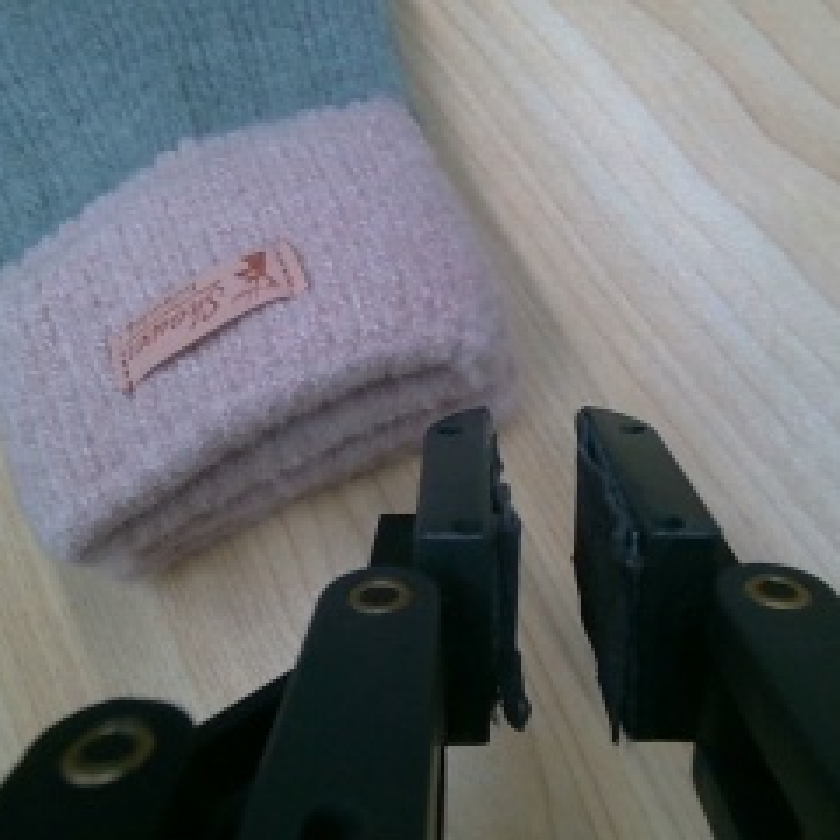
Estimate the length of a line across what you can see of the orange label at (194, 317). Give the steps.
Physical size ≈ 3.1 cm
Opposite edges: (114, 366), (297, 256)
Apparent size = √((297 − 114)² + (366 − 256)²) = 214 px
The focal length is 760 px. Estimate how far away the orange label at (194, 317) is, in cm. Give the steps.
Depth = focal length × physical size ÷ apparent size = 760 × 3.1 ÷ 214 = 11.0 cm
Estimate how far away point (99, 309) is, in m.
0.12
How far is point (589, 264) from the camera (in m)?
0.14
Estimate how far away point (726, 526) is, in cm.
12.8
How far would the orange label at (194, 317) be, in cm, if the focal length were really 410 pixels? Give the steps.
Depth = focal length × physical size ÷ apparent size = 410 × 3.1 ÷ 214 = 5.9 cm
